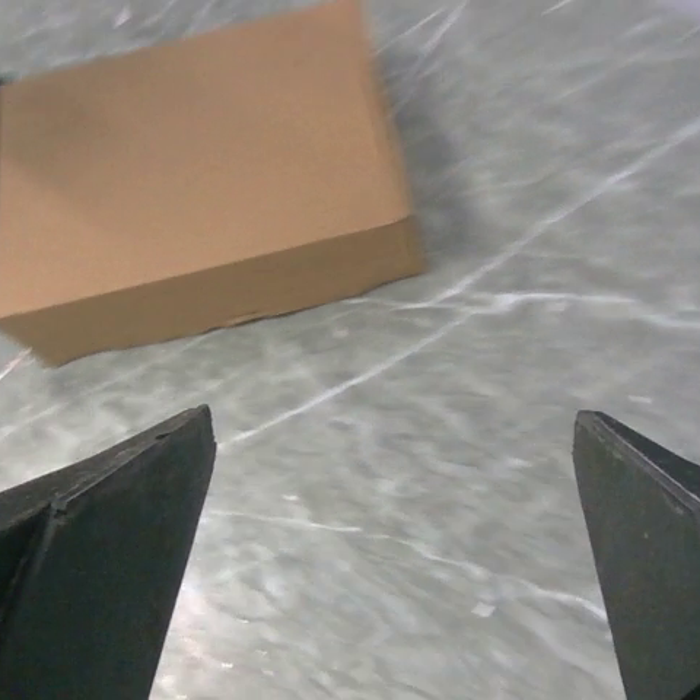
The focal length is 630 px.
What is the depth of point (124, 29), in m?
0.524
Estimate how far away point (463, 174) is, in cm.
44.8
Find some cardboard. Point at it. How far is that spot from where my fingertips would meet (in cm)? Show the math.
Where the fingertips would meet: at (393, 426), depth ~ 14.9 cm
Cardboard: at (199, 200), depth ~ 38.4 cm
Ahead = object depth - fingertip depth = 38.4 - 14.9 = 23.5 cm
Right of the fingertips ~ -12.8 cm
Down from the fingertips ~ -10.8 cm
Total distance = sqrt(ahead**2 + right**2 + down**2) = sqrt(23.5**2 + (-12.8)**2 + (-10.8)**2) = 28.9 cm
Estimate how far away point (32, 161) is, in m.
0.408
